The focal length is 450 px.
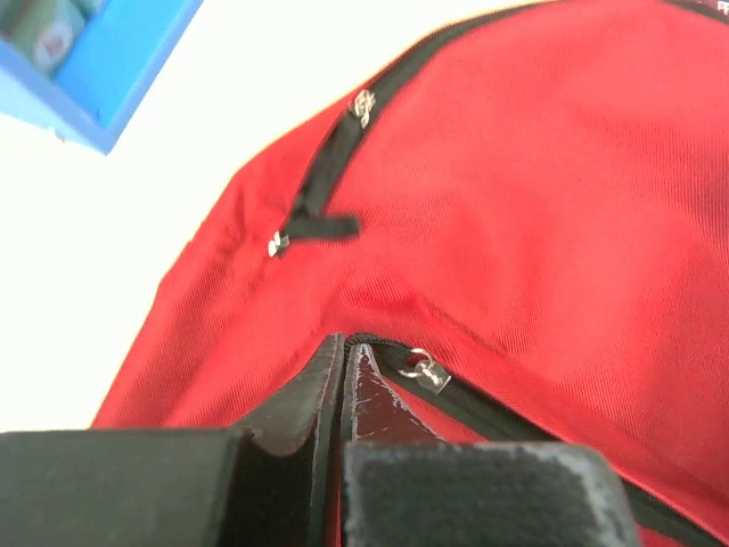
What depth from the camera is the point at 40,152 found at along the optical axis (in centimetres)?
28.9

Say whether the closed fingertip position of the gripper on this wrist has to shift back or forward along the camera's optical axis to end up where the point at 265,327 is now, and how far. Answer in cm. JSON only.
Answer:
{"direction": "forward", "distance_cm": 5.2}

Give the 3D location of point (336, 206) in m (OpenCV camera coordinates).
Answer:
(-0.017, -0.034, 0.213)

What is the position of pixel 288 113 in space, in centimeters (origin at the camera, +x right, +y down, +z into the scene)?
(-5.5, -10.9, 29.3)

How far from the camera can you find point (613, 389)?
189 millimetres

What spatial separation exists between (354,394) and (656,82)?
0.750ft

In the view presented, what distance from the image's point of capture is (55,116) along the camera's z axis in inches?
10.01

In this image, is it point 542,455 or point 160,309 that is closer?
point 542,455

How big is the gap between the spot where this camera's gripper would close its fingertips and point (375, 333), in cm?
4.1

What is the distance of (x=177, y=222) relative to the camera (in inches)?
10.87

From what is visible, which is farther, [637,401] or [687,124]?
[687,124]

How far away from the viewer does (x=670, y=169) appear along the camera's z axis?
0.211 meters

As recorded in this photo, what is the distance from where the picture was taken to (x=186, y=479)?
32 mm

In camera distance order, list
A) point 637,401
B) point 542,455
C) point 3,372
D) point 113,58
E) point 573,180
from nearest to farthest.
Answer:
point 542,455 < point 637,401 < point 573,180 < point 3,372 < point 113,58

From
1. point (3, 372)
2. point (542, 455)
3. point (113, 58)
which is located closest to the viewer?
point (542, 455)

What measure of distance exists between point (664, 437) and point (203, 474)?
213mm

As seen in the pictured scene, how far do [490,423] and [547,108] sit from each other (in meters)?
0.156

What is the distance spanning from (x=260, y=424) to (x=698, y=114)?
252 mm

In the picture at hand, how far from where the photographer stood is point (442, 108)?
8.74 inches

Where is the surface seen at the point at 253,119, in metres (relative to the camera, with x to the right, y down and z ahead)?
(-0.078, -0.105, 0.293)

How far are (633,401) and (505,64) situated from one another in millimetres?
171

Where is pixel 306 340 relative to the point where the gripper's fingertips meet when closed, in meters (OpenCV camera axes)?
(-0.020, 0.003, 0.047)

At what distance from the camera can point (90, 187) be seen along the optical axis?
0.283 metres

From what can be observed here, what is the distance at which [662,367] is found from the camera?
192mm

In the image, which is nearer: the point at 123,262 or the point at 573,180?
the point at 573,180

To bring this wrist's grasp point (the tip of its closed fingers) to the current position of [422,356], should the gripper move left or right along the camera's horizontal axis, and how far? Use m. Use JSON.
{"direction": "right", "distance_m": 0.029}
